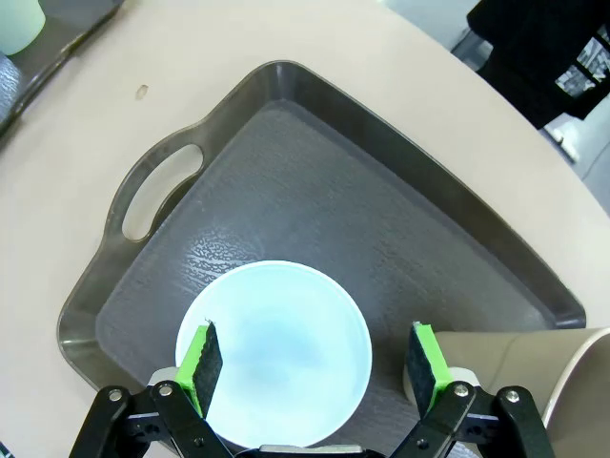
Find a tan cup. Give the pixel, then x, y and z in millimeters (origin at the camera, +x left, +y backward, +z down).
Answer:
(538, 382), at (-90, -107, 57)

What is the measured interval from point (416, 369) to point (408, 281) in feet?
0.473

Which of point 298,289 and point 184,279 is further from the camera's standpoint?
point 184,279

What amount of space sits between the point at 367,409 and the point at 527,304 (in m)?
0.175

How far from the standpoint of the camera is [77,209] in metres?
0.238

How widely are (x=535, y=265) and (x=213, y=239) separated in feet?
0.887

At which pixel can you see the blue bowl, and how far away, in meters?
[273,353], 0.190 meters

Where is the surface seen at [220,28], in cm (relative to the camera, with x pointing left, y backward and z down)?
(8.4, -28.0, -19.8)

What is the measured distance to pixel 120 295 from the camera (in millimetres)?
230

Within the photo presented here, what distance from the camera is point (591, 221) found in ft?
1.008

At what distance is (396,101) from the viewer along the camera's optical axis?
11.43 inches

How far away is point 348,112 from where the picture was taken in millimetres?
258

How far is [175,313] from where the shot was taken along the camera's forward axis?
0.234m

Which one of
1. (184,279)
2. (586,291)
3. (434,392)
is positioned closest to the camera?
(434,392)

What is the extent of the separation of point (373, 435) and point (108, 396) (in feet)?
0.712

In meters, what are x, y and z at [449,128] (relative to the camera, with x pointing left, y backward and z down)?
(-0.131, -0.294, -0.101)

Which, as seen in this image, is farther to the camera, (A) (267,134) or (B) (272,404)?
(A) (267,134)

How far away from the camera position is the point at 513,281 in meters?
0.274

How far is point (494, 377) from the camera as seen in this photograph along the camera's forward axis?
137 millimetres

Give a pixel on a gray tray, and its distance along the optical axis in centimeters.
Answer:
(315, 171), 26.4 centimeters
